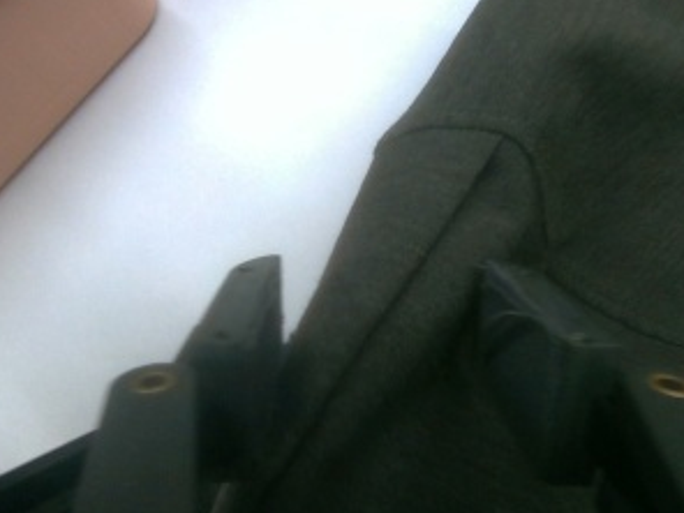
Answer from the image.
Of point (216, 153) and point (657, 299), the lower depth value goes to point (657, 299).
Relative to the camera, point (548, 370) sits at a depth of 7.5 centimetres.
Point (634, 285) is at a depth of 17.7 centimetres.
The segment joining point (548, 370) and point (137, 246) has a length of 22.1 centimetres.
distance from point (657, 299) to point (75, 153) is roughly 28.4 centimetres
Straight-line distance, point (634, 285) to point (671, 315): 1.5 centimetres.
